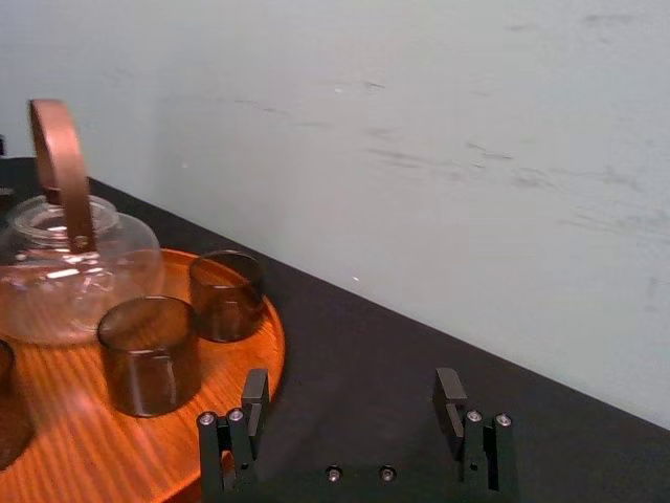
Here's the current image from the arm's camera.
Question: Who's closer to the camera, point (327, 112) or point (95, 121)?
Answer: point (327, 112)

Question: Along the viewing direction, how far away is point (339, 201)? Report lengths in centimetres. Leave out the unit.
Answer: 45.8

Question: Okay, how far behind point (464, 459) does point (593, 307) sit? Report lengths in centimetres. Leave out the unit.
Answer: 21.1

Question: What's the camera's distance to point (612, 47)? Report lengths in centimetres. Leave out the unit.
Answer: 29.3

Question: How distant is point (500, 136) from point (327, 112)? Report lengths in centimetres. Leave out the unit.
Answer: 17.8

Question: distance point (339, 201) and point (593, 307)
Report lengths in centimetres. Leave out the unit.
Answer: 26.4

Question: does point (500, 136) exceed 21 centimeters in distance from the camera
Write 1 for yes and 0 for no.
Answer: 1

